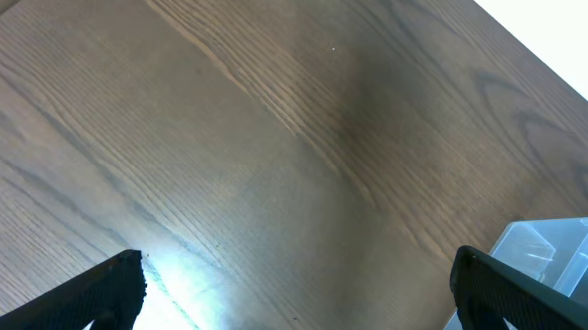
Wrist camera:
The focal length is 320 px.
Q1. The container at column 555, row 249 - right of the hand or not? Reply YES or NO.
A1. YES

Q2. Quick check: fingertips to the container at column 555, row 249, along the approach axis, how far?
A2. 21 cm

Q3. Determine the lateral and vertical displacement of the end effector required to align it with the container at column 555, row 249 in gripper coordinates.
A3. right 30 cm, down 19 cm

